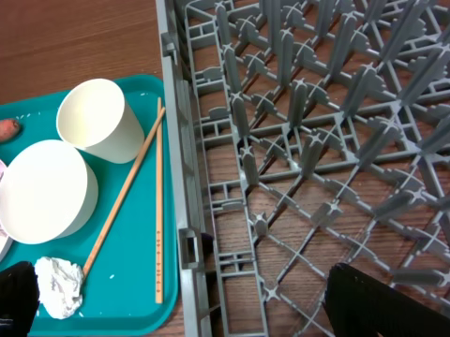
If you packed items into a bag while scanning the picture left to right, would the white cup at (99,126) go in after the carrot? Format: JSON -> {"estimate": "yes"}
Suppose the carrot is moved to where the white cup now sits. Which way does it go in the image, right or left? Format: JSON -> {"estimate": "right"}
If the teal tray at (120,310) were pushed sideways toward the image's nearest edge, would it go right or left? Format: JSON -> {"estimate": "left"}
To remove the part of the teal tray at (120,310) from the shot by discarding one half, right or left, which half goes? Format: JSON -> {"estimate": "left"}
